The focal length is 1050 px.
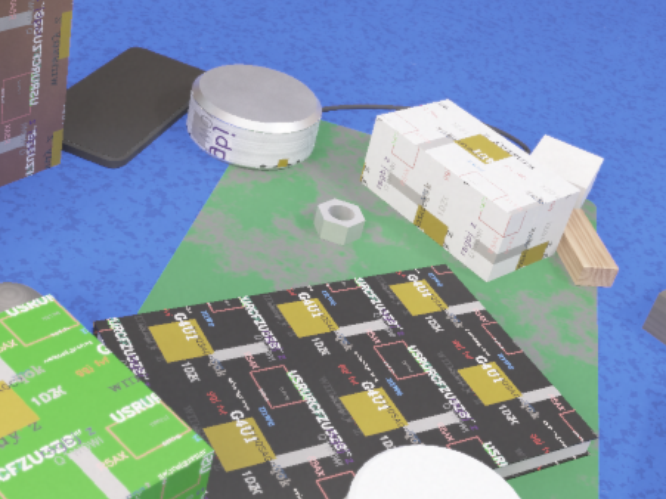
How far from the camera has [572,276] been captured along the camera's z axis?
0.642 meters

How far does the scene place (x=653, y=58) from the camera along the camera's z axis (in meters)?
0.980

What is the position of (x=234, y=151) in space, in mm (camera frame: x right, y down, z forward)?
(-62, -61, 654)

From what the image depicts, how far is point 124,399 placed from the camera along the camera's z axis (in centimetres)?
34.7

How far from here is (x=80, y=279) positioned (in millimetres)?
547

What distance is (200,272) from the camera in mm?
571

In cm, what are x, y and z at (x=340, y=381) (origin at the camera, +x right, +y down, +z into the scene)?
(0.4, 6.3, 50.5)

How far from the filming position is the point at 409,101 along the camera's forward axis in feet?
2.612

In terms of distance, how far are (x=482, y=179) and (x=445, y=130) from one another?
55 mm

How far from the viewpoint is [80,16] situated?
0.792 m

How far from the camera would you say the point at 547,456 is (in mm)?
501
